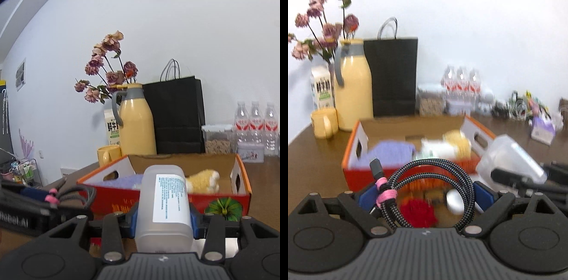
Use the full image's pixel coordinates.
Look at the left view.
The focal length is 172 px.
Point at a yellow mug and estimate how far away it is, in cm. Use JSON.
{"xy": [109, 156], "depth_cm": 59.4}
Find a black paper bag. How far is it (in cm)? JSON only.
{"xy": [178, 115], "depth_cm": 65.9}
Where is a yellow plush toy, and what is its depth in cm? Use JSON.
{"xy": [205, 181], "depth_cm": 31.5}
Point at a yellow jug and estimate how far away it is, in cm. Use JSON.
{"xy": [136, 128], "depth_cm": 60.0}
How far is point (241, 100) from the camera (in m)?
0.63
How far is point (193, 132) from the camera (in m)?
0.65
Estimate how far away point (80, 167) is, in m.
1.19
